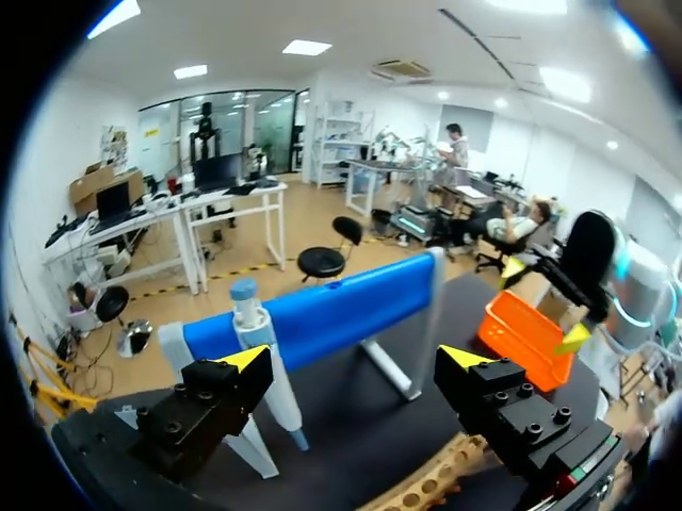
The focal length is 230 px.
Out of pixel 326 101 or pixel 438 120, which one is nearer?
pixel 326 101

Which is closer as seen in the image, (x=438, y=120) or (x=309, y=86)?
(x=309, y=86)

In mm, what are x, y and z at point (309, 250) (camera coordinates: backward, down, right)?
(-1533, -106, -289)

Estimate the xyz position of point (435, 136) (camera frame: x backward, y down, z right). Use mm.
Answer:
(-5262, -3617, 2332)

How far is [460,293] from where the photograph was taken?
0.638 m

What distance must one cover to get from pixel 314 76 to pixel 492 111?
4.080 m

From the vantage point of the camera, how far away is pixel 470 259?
246.6cm

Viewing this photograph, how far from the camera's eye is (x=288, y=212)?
310.6cm

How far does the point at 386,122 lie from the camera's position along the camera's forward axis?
450.0 cm

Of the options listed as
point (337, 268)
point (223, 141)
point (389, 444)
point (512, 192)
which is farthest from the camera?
point (223, 141)

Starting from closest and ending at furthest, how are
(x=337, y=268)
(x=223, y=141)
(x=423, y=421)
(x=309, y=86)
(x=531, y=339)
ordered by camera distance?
(x=423, y=421) < (x=531, y=339) < (x=337, y=268) < (x=309, y=86) < (x=223, y=141)

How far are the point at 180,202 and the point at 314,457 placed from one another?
1.623 meters

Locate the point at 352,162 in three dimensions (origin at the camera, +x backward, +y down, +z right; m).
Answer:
(-3.008, -1.491, 0.007)

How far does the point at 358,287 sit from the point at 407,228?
2.626 meters

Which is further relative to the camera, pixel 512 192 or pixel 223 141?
pixel 223 141

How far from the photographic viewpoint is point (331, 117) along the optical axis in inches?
144.87

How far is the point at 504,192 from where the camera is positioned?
313.3cm

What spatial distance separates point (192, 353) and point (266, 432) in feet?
0.830

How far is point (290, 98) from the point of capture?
4281 millimetres

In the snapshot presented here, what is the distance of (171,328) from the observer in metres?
0.120

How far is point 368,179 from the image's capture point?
3.975m

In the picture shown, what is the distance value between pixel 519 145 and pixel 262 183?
5169 millimetres

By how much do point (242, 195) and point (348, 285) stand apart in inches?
57.56
